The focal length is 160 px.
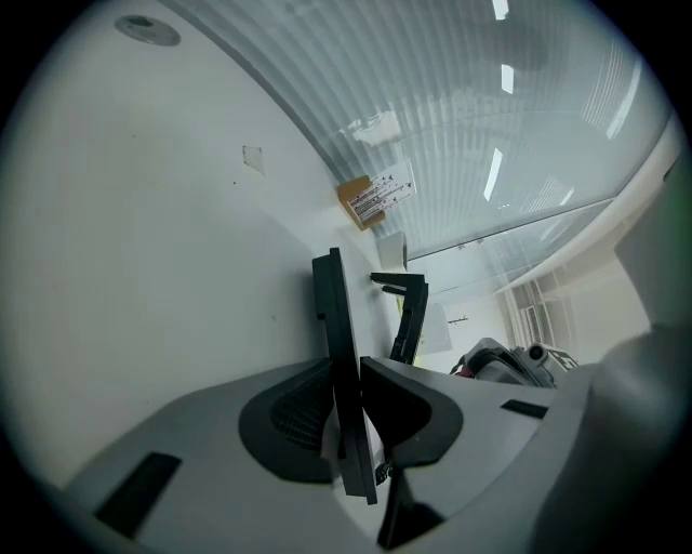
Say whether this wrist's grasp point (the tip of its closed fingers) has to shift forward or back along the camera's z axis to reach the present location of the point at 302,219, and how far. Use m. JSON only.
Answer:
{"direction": "forward", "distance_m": 0.038}

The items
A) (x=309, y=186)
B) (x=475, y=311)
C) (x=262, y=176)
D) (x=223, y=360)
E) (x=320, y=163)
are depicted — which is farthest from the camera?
(x=475, y=311)

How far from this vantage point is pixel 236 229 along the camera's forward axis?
0.082 meters

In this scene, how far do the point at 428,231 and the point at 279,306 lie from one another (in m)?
0.600

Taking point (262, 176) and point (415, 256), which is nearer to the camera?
point (262, 176)

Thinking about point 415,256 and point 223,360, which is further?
point 415,256

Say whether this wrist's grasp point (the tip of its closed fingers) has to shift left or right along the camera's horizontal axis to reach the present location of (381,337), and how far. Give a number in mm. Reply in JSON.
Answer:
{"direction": "right", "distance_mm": 53}

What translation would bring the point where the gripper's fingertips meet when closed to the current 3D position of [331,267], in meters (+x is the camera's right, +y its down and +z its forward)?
(-0.018, -0.062, 0.004)

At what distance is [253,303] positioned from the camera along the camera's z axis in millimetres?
82

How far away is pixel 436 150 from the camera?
0.261 metres

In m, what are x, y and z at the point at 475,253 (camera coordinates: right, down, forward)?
(0.648, -0.130, 0.690)

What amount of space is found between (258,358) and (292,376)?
0.020 meters

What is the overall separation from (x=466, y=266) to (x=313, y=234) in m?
1.032

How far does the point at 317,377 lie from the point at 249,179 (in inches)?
5.46

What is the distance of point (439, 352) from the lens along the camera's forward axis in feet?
2.841

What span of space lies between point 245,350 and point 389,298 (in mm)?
404

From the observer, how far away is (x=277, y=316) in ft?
0.310

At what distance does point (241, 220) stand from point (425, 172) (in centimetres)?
39.8

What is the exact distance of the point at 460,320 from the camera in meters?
2.916

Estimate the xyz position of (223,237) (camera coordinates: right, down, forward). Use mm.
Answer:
(-65, -22, 74)

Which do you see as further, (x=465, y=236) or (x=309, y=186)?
(x=465, y=236)

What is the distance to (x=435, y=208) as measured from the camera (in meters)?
0.437

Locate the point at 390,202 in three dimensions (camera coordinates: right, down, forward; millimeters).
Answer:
(92, -157, 310)

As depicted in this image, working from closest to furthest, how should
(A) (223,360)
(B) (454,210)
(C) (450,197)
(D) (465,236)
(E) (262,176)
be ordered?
1. (A) (223,360)
2. (E) (262,176)
3. (C) (450,197)
4. (B) (454,210)
5. (D) (465,236)

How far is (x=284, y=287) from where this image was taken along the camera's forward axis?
0.107 metres

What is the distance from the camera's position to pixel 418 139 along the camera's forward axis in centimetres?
23.8

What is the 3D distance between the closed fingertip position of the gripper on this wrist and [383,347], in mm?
177
